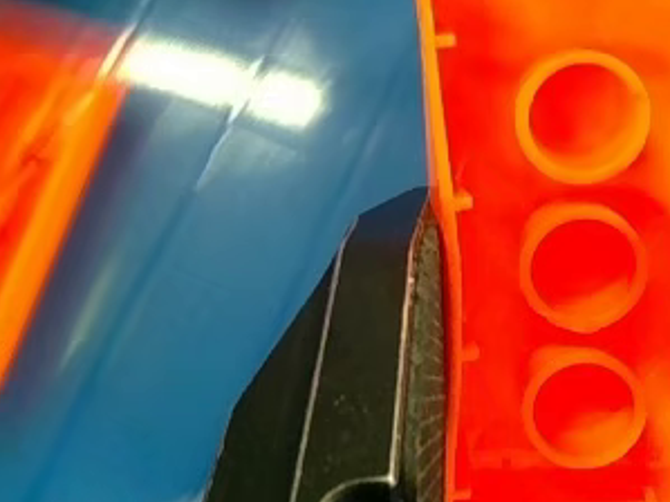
depth from camera for pixel (561, 252)
9.2 centimeters
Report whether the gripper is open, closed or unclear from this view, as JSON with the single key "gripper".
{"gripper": "unclear"}
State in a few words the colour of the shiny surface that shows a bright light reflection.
Blue
What's the distance from my viewpoint to the orange brick near (581, 263)?
9.1 centimeters
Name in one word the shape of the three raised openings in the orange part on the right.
Circular
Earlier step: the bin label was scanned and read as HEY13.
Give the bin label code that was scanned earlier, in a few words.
HEY13
